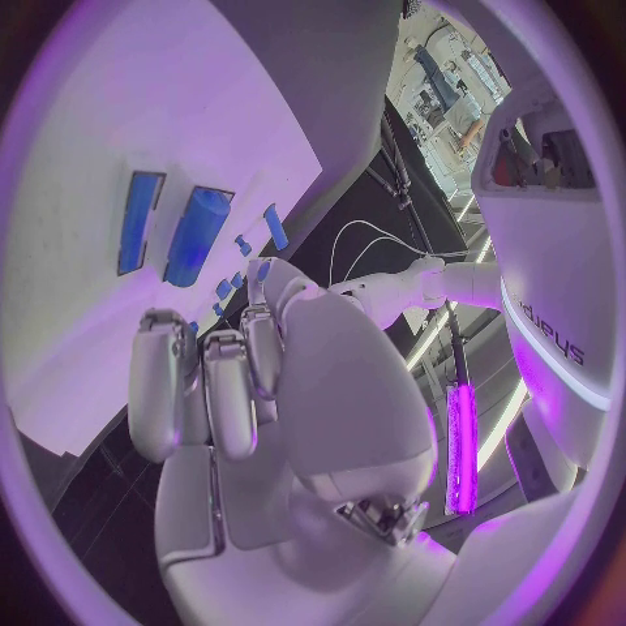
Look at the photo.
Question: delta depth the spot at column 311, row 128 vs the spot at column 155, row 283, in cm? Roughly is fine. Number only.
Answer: 3

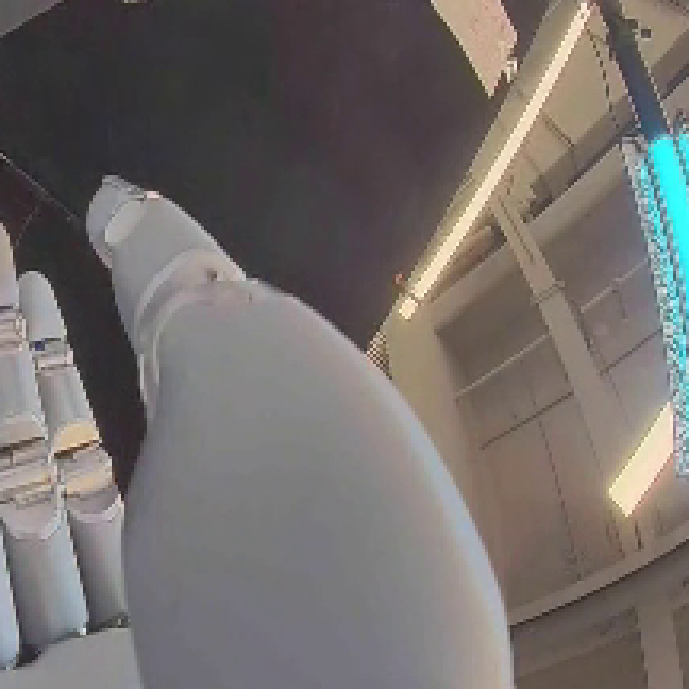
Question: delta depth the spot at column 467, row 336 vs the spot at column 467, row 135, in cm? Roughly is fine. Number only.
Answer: 215

